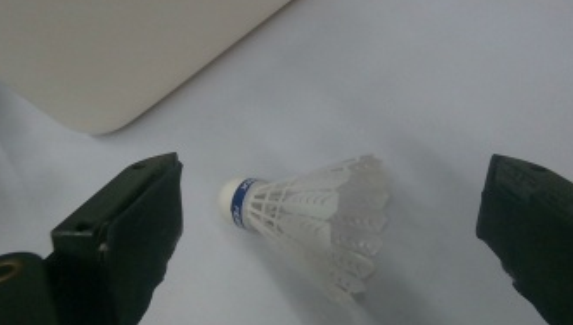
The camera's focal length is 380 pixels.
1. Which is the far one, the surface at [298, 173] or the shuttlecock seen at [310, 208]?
The surface at [298, 173] is further away.
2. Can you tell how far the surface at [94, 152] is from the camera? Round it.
I'd say 24 centimetres.
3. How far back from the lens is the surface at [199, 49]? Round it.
Depth: 23 centimetres.
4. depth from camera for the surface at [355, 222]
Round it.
The camera is 19 centimetres from the surface at [355, 222].
